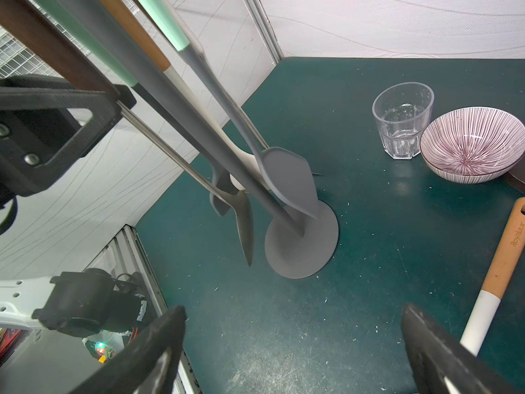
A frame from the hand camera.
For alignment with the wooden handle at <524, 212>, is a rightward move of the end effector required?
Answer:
yes
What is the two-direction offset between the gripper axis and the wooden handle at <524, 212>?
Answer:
In gripper coordinates, pointing the fingers straight at the wooden handle at <524, 212> calls for a shift of 289mm right and 57mm down.
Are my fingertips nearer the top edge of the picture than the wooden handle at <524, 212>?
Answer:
No.
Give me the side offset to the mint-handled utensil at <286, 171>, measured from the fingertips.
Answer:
8mm left to line up with the mint-handled utensil at <286, 171>.
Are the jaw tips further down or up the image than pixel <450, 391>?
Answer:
The jaw tips are further up in the image.
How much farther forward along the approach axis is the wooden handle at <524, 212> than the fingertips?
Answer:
176mm more.
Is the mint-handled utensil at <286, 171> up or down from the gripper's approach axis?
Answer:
In gripper coordinates, the vertical direction toward the mint-handled utensil at <286, 171> is down.
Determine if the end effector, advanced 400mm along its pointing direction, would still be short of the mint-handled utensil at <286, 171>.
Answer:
no
